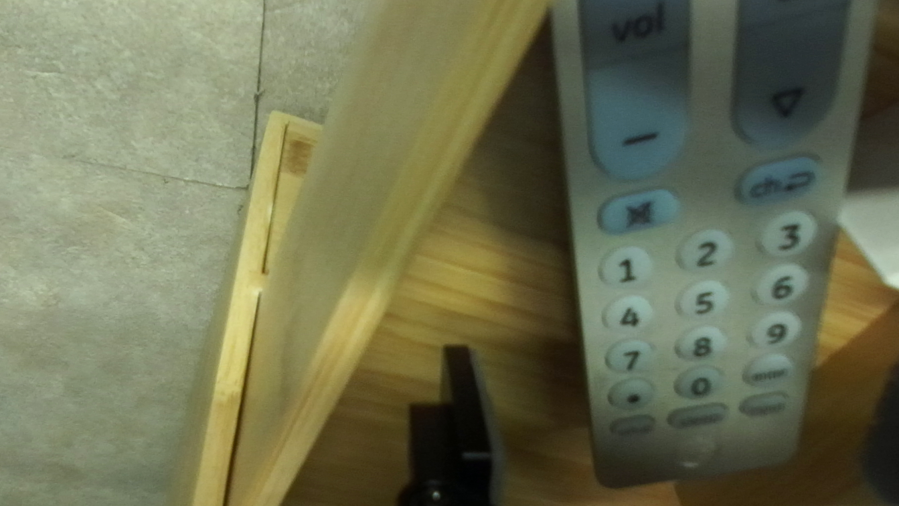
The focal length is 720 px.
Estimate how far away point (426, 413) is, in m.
0.136
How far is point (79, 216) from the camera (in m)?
0.272
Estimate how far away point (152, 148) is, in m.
0.249
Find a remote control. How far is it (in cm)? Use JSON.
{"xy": [712, 73], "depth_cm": 11.2}
